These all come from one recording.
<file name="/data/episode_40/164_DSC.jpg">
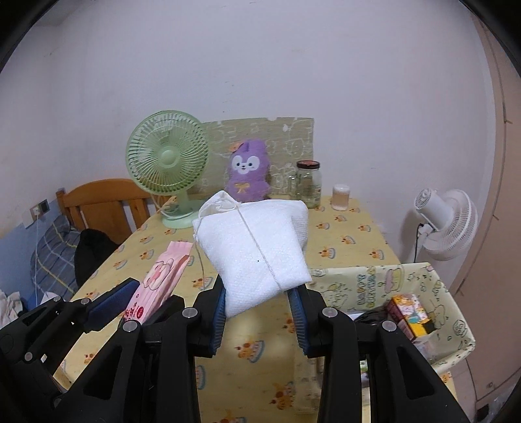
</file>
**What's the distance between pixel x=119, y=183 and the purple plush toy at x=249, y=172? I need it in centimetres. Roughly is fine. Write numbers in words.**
sixty-one centimetres

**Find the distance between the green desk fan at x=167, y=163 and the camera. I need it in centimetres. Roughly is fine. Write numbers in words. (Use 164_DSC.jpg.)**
forty-two centimetres

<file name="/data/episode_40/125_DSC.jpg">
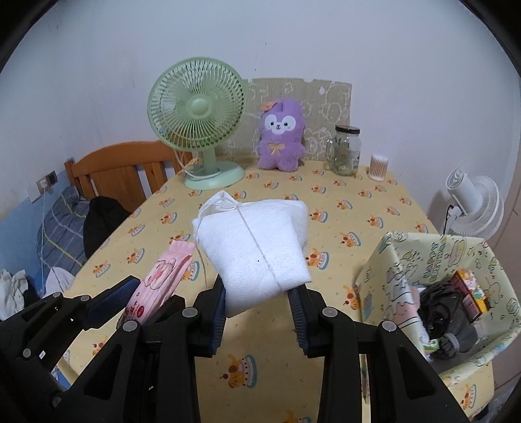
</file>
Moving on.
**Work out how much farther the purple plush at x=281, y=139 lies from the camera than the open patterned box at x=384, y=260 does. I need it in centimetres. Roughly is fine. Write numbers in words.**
thirty-six centimetres

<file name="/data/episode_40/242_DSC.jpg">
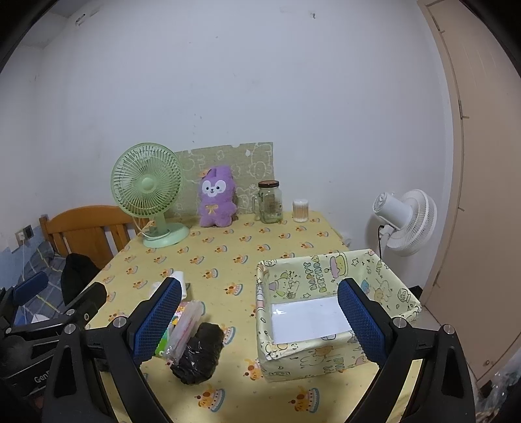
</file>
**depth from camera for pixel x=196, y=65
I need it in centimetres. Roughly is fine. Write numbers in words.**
fifty-seven centimetres

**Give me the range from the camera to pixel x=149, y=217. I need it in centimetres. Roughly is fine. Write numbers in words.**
fifty-three centimetres

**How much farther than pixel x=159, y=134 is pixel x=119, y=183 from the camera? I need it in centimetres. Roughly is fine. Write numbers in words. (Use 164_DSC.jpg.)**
thirty-four centimetres

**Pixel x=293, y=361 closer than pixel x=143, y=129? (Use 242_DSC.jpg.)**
yes

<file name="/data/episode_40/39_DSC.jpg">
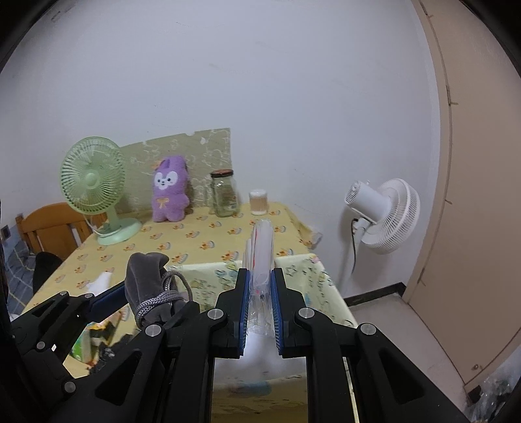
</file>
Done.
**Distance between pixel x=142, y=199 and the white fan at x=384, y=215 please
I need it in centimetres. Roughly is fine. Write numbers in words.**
eighty-nine centimetres

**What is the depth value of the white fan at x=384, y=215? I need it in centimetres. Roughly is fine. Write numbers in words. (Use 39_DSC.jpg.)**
fifty-nine centimetres

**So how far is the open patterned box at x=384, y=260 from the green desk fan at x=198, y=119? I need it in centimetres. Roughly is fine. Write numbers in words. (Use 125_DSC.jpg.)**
forty centimetres

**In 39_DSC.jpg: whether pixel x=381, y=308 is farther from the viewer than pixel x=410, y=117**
yes

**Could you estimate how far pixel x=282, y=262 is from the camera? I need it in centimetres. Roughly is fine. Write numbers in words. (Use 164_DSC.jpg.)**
ten centimetres

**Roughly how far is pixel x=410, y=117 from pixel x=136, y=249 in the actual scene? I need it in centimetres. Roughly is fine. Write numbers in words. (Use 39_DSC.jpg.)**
one hundred eighteen centimetres

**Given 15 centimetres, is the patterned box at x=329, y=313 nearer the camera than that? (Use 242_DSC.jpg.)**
no

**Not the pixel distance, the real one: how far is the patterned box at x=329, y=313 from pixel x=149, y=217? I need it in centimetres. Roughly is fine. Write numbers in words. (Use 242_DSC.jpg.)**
fifty-three centimetres

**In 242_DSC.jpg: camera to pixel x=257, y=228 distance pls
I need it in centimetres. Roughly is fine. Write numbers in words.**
sixty-six centimetres

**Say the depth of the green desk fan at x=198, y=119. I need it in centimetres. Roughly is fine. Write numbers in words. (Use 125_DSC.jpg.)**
thirty-six centimetres

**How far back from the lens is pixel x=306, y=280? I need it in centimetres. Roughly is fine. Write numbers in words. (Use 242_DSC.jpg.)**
thirty-one centimetres

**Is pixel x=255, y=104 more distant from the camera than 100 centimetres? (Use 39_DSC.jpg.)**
no

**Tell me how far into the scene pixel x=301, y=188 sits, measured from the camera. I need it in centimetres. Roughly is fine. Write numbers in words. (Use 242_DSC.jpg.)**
seventy-eight centimetres

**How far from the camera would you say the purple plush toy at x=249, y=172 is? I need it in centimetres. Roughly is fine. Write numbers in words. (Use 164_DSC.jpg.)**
sixty centimetres

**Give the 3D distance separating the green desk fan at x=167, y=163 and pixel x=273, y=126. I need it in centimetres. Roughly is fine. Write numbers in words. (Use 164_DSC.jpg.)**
thirty-seven centimetres

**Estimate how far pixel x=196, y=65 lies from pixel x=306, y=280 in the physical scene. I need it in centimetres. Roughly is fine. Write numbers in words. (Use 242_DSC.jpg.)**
eighty-two centimetres

